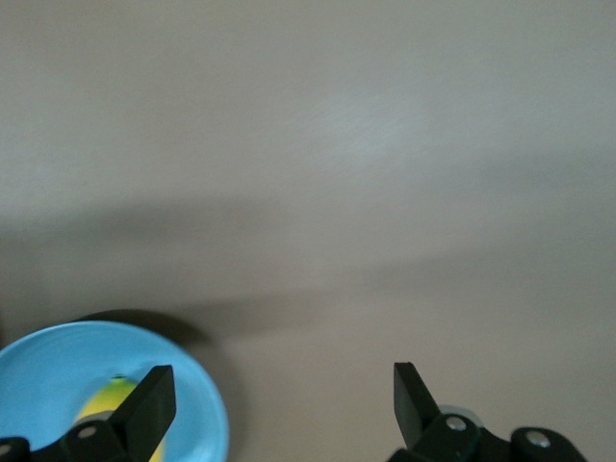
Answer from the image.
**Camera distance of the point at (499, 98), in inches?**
12

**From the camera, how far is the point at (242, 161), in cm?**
30

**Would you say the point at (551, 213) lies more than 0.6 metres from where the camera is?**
no

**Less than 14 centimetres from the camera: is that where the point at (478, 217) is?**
no

